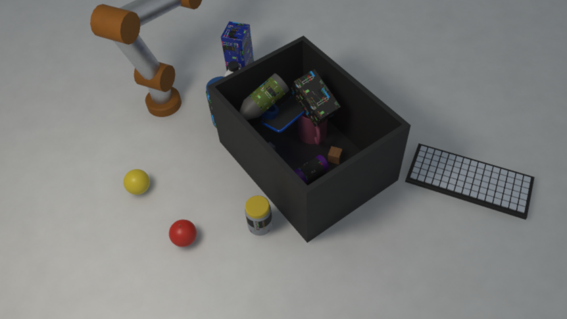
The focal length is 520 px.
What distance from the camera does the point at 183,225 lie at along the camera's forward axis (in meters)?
1.24

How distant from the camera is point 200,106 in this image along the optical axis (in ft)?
5.09

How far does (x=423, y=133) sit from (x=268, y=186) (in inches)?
18.75

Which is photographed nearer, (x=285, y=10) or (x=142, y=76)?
(x=142, y=76)

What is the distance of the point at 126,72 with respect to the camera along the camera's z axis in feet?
5.43

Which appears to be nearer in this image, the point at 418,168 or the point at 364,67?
the point at 418,168

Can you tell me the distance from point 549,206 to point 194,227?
0.88 metres

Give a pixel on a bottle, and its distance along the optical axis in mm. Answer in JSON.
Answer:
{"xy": [312, 168], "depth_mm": 1341}

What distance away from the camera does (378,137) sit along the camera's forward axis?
1.31m

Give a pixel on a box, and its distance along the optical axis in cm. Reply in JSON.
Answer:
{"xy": [237, 44], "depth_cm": 144.8}

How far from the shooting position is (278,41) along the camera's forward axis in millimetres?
1711

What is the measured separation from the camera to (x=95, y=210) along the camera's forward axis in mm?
1347

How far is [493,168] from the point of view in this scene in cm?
135.4

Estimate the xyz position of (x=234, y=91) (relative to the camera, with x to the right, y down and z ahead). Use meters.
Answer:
(-0.126, -0.175, 1.346)

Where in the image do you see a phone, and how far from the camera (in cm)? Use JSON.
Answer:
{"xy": [285, 115], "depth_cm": 136.0}

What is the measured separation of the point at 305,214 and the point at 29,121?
918 millimetres

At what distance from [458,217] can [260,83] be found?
2.003ft

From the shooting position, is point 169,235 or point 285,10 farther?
point 285,10

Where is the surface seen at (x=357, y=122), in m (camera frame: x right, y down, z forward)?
(0.192, -0.097, 1.357)

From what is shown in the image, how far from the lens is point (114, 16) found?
3.936 ft

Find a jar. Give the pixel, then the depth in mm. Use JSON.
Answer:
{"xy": [258, 215], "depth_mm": 1207}
